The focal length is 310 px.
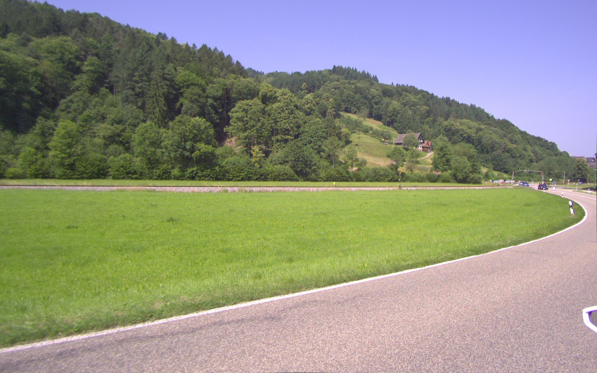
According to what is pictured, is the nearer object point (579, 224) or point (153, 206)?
point (579, 224)

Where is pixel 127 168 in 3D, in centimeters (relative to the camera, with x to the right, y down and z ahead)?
(-4401, -501, 7747)

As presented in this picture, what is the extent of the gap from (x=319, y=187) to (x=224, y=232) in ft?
160

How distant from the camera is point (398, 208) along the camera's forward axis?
3022 centimetres

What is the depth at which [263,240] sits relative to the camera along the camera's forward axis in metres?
15.2

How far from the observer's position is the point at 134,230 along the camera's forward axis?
54.4 ft

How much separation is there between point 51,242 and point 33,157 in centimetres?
8128

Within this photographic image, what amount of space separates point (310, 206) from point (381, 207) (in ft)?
23.9

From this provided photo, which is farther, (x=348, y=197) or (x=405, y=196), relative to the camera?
(x=405, y=196)

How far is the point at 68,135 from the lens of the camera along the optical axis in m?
75.1

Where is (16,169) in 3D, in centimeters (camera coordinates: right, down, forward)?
(-6618, -426, 7117)

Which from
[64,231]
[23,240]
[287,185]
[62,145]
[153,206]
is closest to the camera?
[23,240]

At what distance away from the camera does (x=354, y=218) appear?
23.8 meters

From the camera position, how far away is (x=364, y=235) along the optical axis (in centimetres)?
1709

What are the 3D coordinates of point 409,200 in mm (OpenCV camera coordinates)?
(13919, 1377, 39185)

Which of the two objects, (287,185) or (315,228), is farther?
(287,185)

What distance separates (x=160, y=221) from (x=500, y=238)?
18.2 m

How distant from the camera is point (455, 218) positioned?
24.9 metres

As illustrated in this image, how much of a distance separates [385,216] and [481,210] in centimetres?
1055

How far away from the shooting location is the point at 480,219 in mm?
24028

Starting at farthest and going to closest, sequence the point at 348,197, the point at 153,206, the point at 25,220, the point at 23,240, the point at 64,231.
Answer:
the point at 348,197 > the point at 153,206 > the point at 25,220 > the point at 64,231 > the point at 23,240

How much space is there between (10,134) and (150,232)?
93.6 meters

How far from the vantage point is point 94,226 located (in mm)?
17451
